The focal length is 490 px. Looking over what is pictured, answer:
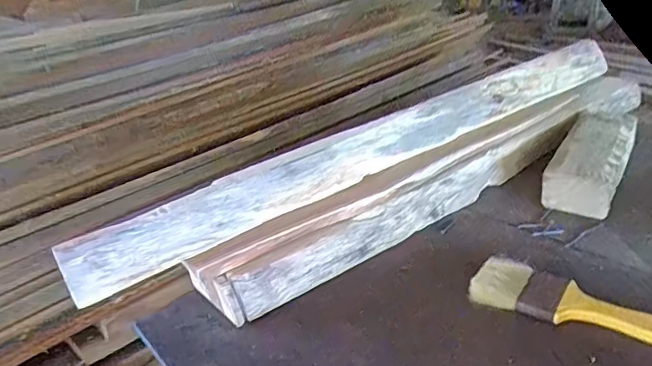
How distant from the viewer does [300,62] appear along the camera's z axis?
62.11 inches

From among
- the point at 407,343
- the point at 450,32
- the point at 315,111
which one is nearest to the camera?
the point at 407,343

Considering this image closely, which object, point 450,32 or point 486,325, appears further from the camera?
point 450,32

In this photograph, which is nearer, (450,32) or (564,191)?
(564,191)

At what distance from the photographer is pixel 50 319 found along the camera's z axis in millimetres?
1107

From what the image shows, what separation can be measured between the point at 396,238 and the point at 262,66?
118.8 centimetres

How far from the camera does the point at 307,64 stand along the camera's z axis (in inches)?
62.35

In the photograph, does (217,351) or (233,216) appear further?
(233,216)

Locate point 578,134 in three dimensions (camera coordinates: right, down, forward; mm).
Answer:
(272, -52, 533)

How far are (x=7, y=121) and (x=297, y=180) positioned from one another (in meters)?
1.04

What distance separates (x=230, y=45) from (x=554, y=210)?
1.21 m

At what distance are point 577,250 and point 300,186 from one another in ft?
0.80

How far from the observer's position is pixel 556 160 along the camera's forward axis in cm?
49.8

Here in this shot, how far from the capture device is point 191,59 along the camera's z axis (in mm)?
1413

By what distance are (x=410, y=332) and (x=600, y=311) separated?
13.6cm

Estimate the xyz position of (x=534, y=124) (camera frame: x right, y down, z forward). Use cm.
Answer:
(24.3, -6.8, 57.5)

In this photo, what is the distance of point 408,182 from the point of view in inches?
18.81

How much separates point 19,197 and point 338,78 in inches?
37.42

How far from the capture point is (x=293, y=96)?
61.31 inches

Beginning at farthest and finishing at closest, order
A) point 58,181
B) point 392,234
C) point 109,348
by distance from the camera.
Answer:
point 58,181 → point 109,348 → point 392,234

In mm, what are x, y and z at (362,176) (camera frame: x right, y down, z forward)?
(35, -6, 476)

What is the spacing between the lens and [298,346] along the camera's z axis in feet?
1.21

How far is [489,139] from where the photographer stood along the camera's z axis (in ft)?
1.79
